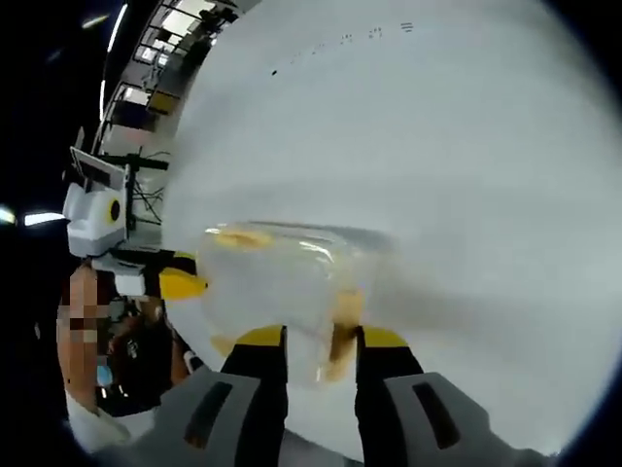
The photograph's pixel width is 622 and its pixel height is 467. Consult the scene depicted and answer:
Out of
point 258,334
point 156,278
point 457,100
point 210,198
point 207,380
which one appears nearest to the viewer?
point 207,380

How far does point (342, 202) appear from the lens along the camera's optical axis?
0.604ft

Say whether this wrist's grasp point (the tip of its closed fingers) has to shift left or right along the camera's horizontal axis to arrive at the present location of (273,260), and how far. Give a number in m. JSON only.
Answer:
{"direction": "left", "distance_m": 0.058}

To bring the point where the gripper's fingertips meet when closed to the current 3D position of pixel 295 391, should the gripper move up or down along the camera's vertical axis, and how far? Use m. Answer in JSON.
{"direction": "down", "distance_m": 0.150}

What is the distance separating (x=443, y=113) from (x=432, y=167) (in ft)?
0.181

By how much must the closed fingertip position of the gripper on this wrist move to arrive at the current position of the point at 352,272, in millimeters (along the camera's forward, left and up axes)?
(50, -18, 24)

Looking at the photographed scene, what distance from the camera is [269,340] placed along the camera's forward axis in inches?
3.54

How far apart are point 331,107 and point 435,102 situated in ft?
0.356

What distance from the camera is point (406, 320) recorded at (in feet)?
0.496

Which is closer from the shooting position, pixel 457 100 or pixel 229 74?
pixel 457 100

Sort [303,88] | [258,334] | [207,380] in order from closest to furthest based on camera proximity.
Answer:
[207,380], [258,334], [303,88]

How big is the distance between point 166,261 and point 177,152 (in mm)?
453

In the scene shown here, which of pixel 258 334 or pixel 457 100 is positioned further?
pixel 457 100

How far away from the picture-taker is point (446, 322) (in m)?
0.132

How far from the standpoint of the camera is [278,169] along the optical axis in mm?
228

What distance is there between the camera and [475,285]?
0.122 meters

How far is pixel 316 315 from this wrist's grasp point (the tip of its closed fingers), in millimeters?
63

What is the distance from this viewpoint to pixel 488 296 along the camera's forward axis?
0.115 meters

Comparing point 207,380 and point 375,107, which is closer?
point 207,380

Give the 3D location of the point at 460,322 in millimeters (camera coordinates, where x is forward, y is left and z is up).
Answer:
(126, -114, -69)

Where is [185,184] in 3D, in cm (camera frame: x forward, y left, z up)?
(39.6, 31.2, 12.3)

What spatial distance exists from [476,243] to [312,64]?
280 millimetres

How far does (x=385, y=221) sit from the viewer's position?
0.536ft

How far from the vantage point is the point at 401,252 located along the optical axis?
15.6cm

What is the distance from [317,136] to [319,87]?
73 millimetres

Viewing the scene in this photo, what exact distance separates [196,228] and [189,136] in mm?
280

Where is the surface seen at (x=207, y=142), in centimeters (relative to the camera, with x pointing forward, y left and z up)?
(34.3, 22.6, 19.2)
